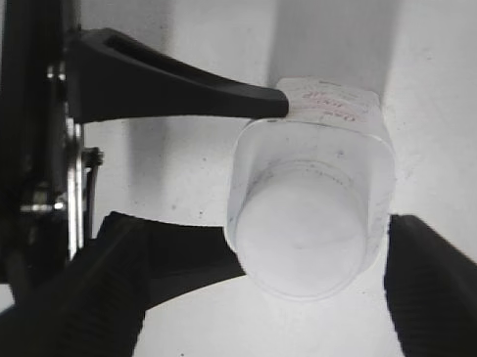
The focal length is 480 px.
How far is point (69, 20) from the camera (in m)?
0.151
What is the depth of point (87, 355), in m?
0.085
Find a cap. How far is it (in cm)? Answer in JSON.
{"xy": [299, 223], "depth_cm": 13.3}
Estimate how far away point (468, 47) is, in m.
0.231
